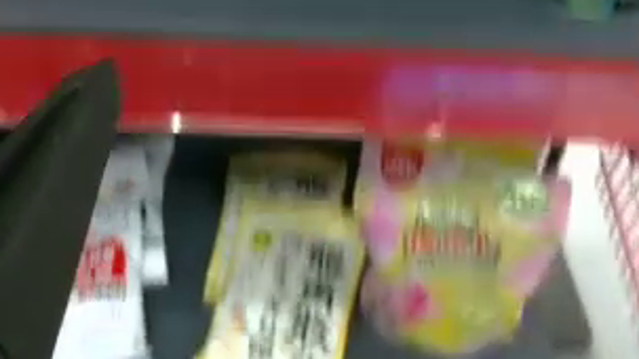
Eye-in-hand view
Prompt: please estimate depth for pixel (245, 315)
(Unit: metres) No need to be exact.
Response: Approx. 0.66m.

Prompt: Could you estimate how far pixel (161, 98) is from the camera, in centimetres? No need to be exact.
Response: Approx. 32cm.

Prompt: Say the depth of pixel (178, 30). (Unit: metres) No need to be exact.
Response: Approx. 0.31m.

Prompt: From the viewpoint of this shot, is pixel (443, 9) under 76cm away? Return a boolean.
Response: True

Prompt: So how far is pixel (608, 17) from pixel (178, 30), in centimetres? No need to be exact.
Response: Approx. 20cm.

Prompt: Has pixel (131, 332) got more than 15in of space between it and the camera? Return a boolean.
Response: True

